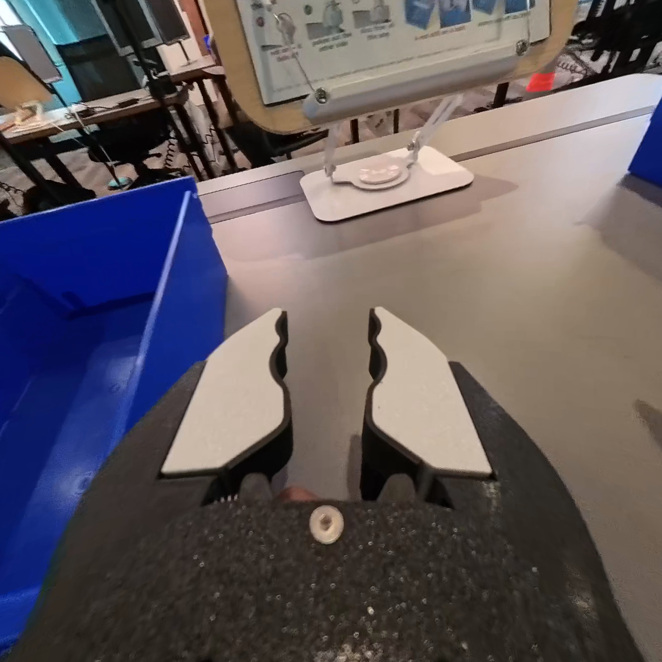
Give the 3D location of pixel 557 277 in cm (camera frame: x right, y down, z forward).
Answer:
(20.3, -4.8, 24.9)

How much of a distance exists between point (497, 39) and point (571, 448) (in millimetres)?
361

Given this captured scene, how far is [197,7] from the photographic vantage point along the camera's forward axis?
2737 millimetres

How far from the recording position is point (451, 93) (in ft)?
0.91

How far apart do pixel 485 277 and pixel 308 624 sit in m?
0.28

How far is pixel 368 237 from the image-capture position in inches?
13.11

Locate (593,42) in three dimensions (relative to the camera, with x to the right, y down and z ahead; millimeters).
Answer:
(1978, -2170, 2092)

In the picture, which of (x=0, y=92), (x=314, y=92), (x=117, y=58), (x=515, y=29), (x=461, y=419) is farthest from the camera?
(x=117, y=58)

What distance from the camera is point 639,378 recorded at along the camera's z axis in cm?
18.3

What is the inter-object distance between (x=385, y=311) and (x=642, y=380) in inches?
7.66

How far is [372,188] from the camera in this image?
39.1 centimetres

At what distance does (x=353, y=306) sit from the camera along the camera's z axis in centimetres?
26.4

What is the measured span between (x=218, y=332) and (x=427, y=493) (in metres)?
0.22

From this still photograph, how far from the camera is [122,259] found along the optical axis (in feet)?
0.96

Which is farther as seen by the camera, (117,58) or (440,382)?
(117,58)

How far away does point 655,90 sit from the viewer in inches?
18.80

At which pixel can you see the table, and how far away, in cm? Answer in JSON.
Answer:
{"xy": [465, 304], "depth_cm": 24.5}
